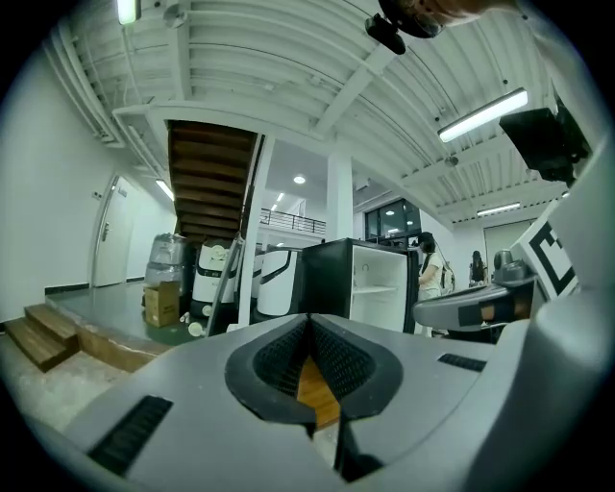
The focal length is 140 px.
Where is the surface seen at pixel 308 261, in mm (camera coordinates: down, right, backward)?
(95, 9, -848)

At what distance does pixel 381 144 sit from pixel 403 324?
2.920m

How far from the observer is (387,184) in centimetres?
296.8

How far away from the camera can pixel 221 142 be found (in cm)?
193.1

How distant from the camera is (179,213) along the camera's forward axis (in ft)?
8.548

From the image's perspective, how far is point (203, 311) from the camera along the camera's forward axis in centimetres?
180.1

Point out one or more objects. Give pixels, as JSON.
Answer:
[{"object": "fridge", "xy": [361, 289]}]

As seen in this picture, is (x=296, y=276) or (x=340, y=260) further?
(x=296, y=276)

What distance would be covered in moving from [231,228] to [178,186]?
1.451m

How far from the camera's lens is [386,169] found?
2.712 m

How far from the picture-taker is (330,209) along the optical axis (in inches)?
79.74

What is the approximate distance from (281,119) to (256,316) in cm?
279.5

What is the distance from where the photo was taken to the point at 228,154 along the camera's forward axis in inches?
81.39

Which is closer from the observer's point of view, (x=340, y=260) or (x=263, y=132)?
(x=340, y=260)

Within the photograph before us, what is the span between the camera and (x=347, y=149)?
2181 mm

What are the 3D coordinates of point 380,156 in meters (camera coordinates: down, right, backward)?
(-1.836, 1.483, -2.518)

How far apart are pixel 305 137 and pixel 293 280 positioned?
7.024 feet
